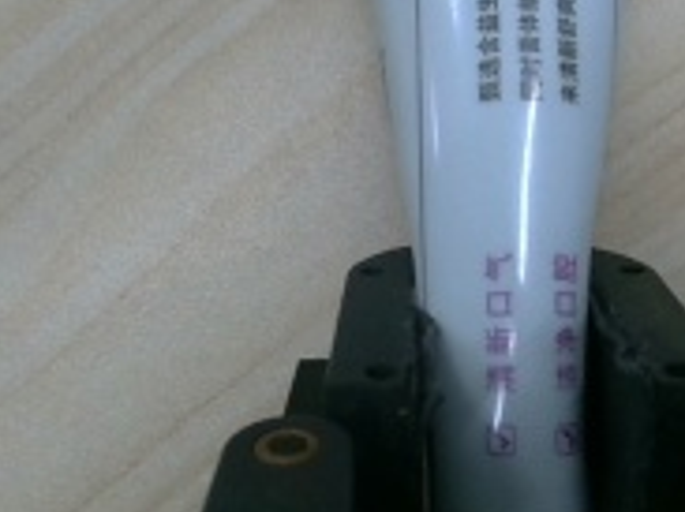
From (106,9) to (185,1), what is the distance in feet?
0.038

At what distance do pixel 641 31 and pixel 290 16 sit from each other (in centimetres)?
5.1

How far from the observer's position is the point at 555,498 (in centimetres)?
7.7

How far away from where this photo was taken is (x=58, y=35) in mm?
125

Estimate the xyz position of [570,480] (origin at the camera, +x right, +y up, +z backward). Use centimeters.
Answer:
(2.2, -2.2, -7.7)

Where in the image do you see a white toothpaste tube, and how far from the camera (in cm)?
[503, 72], 7.8 cm

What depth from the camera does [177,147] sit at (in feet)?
0.399

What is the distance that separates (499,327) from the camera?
0.079 metres

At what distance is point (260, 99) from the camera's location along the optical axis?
121 millimetres

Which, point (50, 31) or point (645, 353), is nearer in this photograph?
point (645, 353)

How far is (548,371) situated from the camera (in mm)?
78

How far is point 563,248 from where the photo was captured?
3.10 inches

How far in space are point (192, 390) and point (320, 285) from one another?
0.93 inches

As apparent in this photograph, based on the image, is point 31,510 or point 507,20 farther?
point 31,510

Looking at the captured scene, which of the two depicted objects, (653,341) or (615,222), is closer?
(653,341)

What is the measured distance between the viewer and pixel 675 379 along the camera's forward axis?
65mm

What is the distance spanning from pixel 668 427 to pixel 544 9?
0.041m

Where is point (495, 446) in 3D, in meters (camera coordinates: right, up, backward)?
(0.015, -0.019, -0.078)
